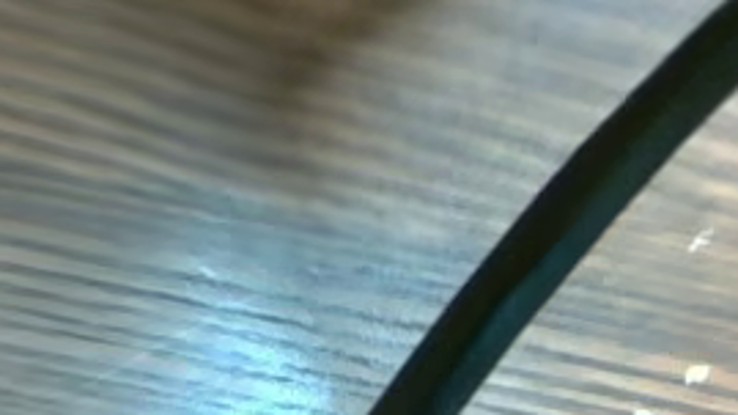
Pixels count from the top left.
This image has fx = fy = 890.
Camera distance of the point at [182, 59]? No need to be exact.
about 118 mm
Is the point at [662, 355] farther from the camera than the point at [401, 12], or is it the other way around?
the point at [662, 355]
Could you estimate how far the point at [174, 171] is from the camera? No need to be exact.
about 124 mm
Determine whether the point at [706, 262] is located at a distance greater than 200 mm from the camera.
no
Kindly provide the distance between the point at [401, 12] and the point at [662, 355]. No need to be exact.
about 66 mm
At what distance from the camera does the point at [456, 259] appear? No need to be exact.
about 131 mm
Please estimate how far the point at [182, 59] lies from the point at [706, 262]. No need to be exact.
about 79 mm
